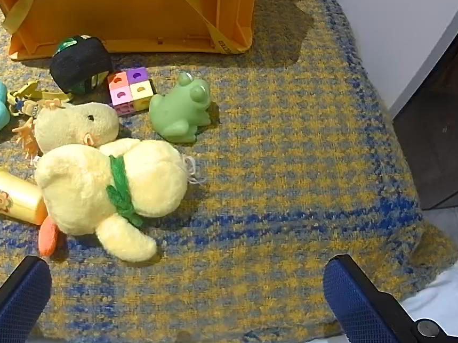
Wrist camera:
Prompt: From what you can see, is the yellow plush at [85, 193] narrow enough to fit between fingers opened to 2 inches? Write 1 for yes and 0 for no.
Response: 0

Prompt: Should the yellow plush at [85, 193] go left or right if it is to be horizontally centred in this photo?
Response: Right.

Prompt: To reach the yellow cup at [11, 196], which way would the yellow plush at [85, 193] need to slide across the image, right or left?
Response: Left.

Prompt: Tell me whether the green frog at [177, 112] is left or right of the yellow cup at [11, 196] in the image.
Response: Right.

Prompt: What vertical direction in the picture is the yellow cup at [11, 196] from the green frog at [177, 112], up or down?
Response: Down.

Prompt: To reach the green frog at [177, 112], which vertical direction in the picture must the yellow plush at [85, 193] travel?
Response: Up.

